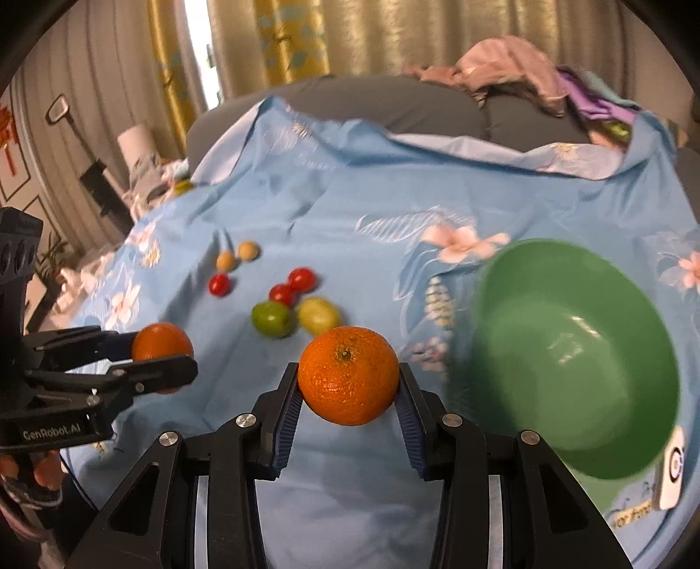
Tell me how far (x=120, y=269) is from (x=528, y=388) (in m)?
0.605

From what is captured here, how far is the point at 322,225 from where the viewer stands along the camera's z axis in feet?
1.056

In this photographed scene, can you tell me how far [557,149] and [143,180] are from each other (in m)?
1.026

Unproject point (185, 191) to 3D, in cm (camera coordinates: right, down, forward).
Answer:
(-47.1, -31.4, 62.8)

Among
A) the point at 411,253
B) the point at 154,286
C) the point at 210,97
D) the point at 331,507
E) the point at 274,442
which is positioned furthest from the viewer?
the point at 210,97

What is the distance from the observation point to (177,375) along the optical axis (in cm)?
12.0

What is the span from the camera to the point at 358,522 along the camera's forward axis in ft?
0.425

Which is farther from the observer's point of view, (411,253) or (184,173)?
(184,173)

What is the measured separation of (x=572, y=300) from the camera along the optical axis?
0.197 meters

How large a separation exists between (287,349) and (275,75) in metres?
1.050

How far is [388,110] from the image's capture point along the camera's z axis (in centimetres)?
45.9

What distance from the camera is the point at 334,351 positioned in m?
0.099

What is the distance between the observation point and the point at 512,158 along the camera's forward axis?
40.2 cm

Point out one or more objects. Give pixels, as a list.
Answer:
- green bowl [582, 376]

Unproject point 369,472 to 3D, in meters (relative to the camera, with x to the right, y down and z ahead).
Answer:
(0.013, 0.105, 0.140)

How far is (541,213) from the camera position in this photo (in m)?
0.323

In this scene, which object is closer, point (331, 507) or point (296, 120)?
point (331, 507)

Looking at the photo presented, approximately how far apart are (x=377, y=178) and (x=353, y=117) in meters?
0.163
